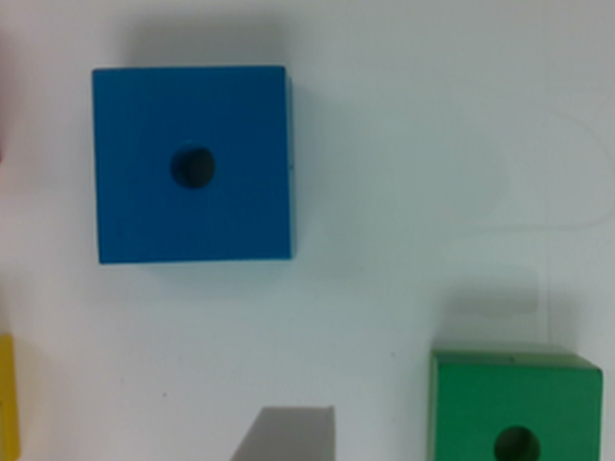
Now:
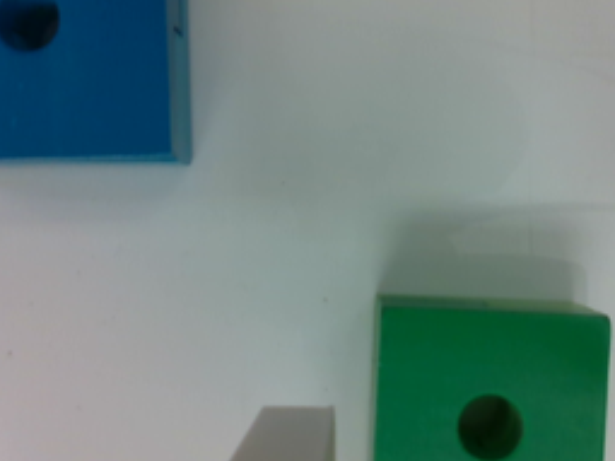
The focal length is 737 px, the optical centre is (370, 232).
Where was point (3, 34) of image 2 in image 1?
[175, 176]
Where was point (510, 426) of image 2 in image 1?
[531, 448]
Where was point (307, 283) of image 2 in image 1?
[380, 342]
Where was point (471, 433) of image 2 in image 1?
[503, 453]
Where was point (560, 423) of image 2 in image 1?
[567, 446]
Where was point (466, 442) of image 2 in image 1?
[500, 460]
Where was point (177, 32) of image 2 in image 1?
[291, 168]
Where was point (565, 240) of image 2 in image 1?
[570, 309]
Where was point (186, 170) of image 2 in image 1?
[293, 262]
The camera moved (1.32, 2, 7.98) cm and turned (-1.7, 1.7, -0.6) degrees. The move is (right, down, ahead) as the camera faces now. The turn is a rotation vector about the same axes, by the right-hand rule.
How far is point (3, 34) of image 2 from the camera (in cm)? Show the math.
Same point in image 1: (175, 176)
Lens distortion: small
With the camera's turn undone = (175, 176) rotated by (1.7, -1.7, 0.6) degrees = (152, 151)
Disparity in x = 152 − 3 = 149 px
Pixels from centre = 152 − 370 = -218 px
Depth = (focal length × move right − pixels from centre × move ahead) / disparity = (737 × 1.32 − (-218) × 7.98) / 149 = (972.84 − (-1739.64)) / 149 = 2712.48 / 149 = 18.2 cm
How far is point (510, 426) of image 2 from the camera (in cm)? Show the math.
Same point in image 1: (531, 448)
Lens distortion: small
With the camera's turn undone = (531, 448) rotated by (1.7, -1.7, 0.6) degrees = (505, 425)
Disparity in x = 505 − 510 = -5 px, too small to triangulate
Estimated depth ≈ 19.8 cm
